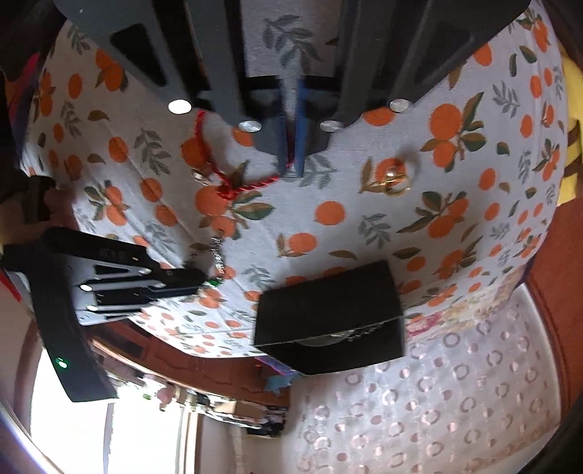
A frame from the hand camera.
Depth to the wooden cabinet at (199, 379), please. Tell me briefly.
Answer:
Approximately 1.13 m.
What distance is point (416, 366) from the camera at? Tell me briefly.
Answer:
Depth: 1.40 m.
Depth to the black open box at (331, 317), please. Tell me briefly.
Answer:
Maybe 0.16 m.
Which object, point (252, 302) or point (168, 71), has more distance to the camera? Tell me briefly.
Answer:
Point (252, 302) is farther.
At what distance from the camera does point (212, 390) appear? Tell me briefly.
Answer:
1.15 m.
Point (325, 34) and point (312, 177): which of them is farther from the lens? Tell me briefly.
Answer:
Point (312, 177), by depth.
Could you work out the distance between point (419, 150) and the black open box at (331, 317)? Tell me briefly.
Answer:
Approximately 0.13 m.
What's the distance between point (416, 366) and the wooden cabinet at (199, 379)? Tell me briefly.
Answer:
The distance is about 1.68 m.
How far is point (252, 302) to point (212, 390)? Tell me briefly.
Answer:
That's roughly 1.48 m.
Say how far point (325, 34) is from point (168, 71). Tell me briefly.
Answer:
Roughly 0.08 m.
